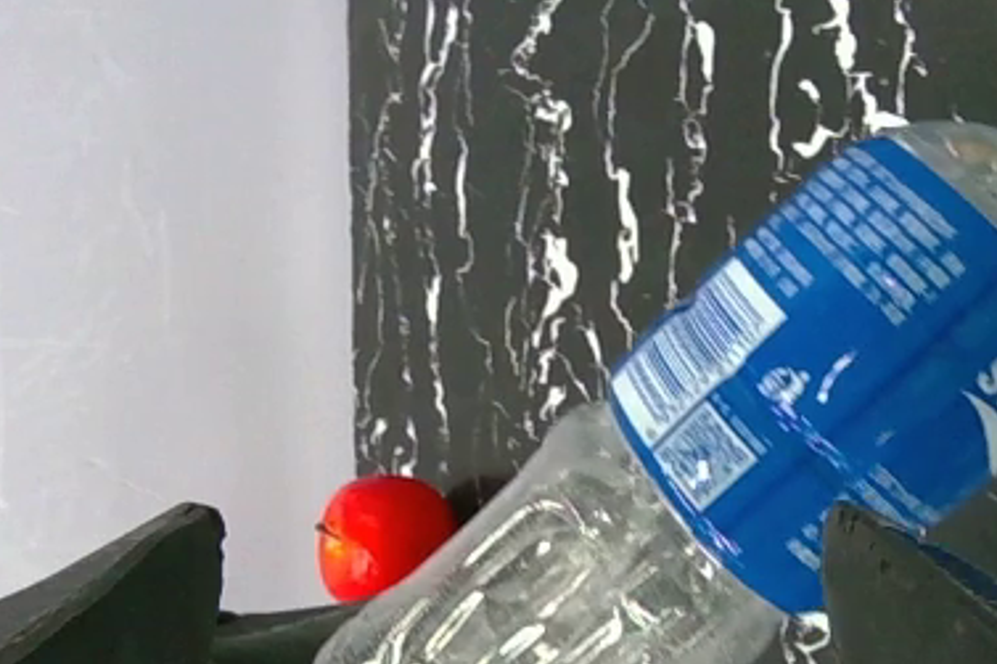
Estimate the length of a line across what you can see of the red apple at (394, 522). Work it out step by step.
Physical span ≈ 7.3 cm
Opposite edges: (322, 559), (442, 499)
Span in pixels = √((442 - 322)² + (559 - 499)²) = 134 px
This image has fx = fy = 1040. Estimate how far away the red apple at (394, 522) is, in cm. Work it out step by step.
Distance = focal length · physical span / span in pixels = 1040 · 7.3 / 134 = 56.7 cm
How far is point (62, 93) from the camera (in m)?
0.66
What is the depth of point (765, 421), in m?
0.18
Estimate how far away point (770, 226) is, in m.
0.19
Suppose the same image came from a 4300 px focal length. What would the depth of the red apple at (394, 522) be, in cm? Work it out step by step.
Distance = focal length · physical span / span in pixels = 4300 · 7.3 / 134 = 234.3 cm
